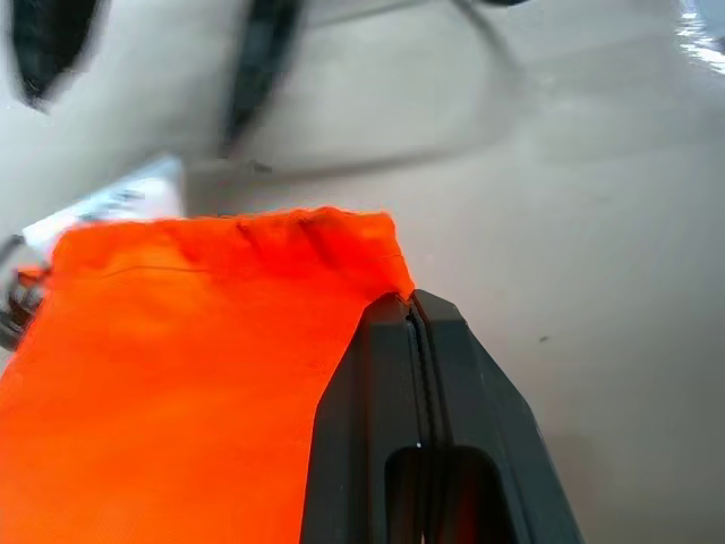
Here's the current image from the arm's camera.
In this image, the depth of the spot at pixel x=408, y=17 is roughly 186 mm.
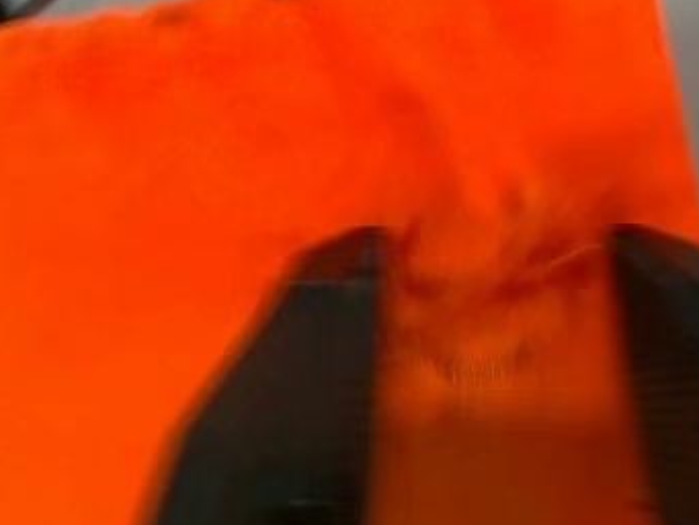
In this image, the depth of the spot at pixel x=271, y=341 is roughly 77 mm.
